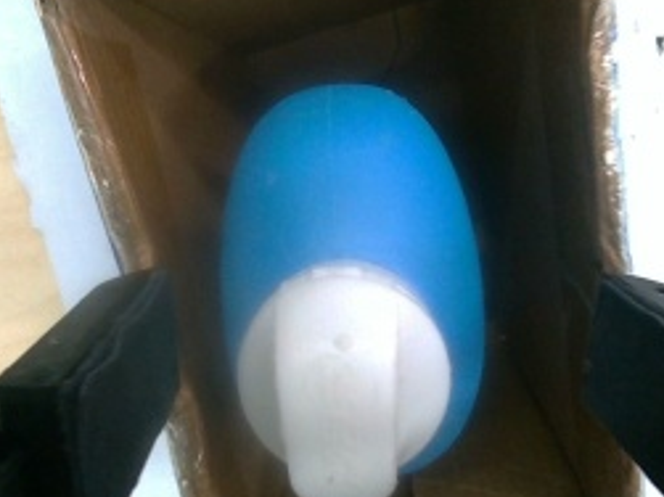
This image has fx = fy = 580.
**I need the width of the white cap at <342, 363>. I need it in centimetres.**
3.1cm.

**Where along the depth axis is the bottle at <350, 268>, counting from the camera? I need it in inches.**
3.5in.

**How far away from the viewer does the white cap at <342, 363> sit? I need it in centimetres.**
7.7cm.

